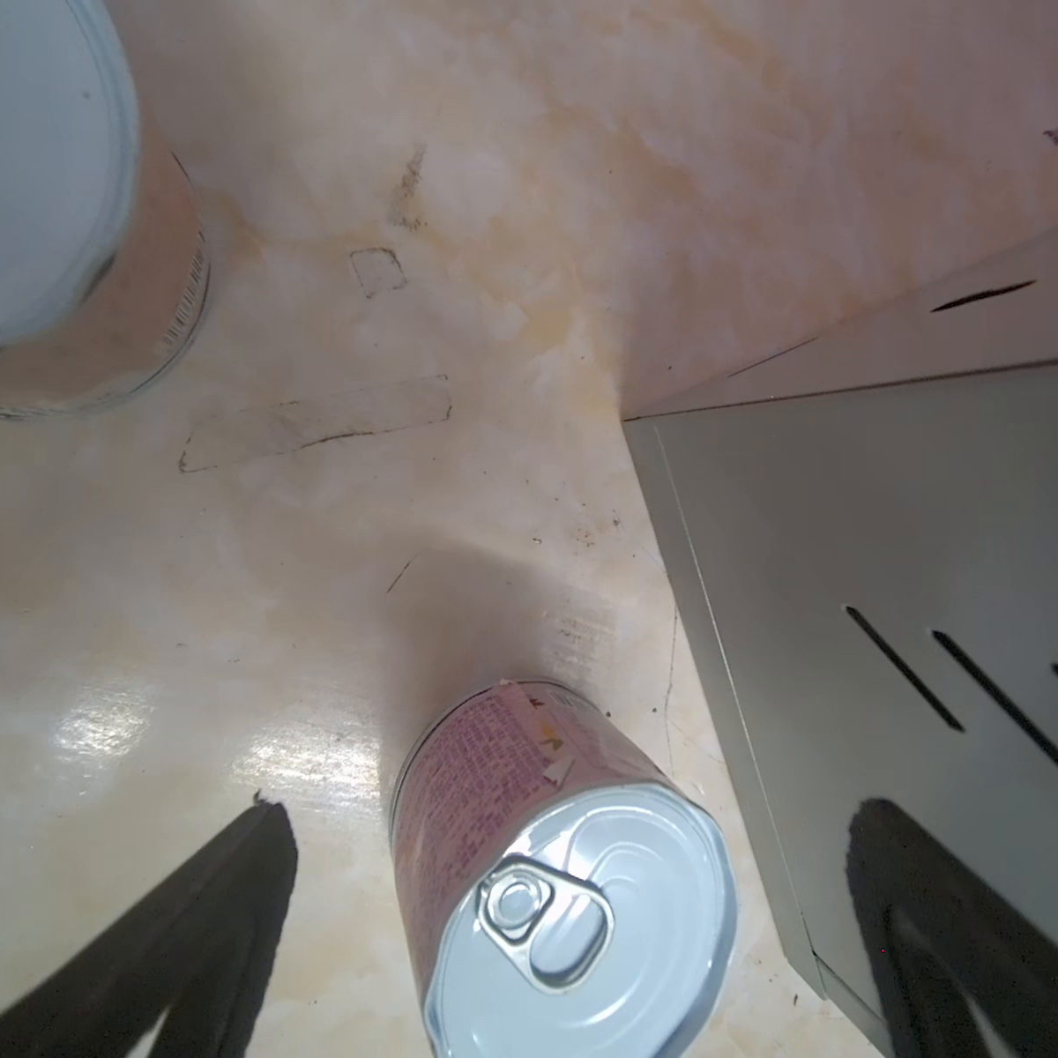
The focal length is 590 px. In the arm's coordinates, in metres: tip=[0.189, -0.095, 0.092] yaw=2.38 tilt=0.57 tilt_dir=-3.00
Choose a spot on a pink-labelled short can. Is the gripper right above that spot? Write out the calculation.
Pink-labelled short can: at (561, 906)
Going straight down, the gripper lands at: (450, 680)
Error right in the image ≈ 0.011 m
Error up in the image ≈ -0.029 m
Image right, in the arm's axes = (cos(yaw), sin(yaw)) = (cos(2.38), sin(2.38)) = (-0.724, 0.690)
Image up, in the arm's axes = (-sin(yaw), cos(yaw)) = (-0.690, -0.724)
Move = error right * image right + error up * image up = 0.011 * (-0.724, 0.690) + (-0.029) * (-0.690, -0.724) = (0.012, 0.029) m
Goal = tip + move = (0.189, -0.095) + (0.012, 0.029) = (0.201, -0.066) m
Distance to move = sqrt(0.012^2 + 0.029^2) = 0.031 m
Lined up (within 0.02 m)? 0.031 >= 0.02, so no
